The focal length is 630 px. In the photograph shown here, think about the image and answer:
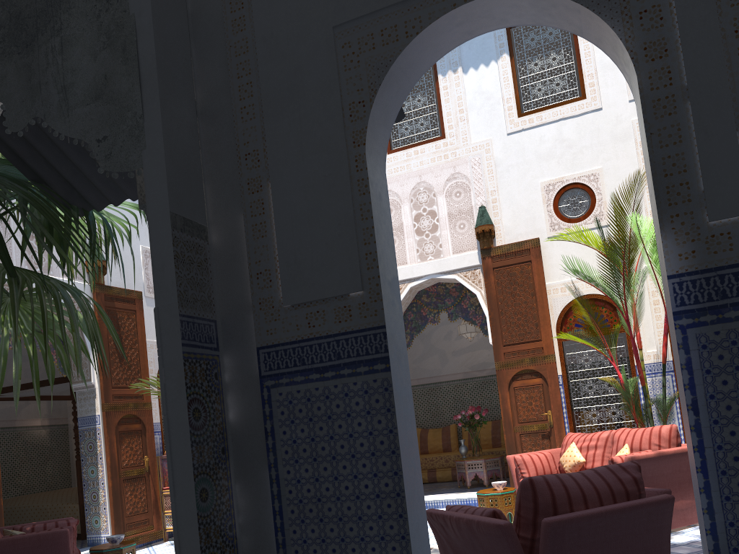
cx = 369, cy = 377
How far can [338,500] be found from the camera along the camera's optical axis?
1790 mm

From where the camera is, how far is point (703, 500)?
4.75ft

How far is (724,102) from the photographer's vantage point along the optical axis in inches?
57.0

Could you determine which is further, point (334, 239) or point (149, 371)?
point (149, 371)

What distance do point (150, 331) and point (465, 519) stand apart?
5.15 meters

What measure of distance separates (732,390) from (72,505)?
6.52 metres

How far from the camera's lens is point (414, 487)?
163 centimetres

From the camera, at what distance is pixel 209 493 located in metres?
1.82

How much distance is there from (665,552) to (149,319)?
18.5 feet

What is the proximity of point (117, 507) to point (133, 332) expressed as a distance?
1.70m

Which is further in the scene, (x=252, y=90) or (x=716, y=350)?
(x=252, y=90)

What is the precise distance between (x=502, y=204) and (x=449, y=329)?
2.75 meters

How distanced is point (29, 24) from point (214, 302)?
3.24 ft

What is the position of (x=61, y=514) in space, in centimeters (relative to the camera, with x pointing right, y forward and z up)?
(-320, 656, -143)

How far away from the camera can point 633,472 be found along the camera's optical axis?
7.85 ft

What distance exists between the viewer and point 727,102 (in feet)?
4.74

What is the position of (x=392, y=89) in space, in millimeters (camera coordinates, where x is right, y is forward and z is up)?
(60, 1668, 760)

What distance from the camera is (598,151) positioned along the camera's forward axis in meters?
5.95

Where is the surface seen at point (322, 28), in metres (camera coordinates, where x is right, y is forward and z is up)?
(-0.14, 1.84, 1.02)

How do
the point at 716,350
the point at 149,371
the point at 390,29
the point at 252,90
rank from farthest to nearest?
the point at 149,371 > the point at 252,90 > the point at 390,29 > the point at 716,350

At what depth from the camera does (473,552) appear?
7.93 ft

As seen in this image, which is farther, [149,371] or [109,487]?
[149,371]

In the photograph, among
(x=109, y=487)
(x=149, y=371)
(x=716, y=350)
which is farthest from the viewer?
(x=149, y=371)
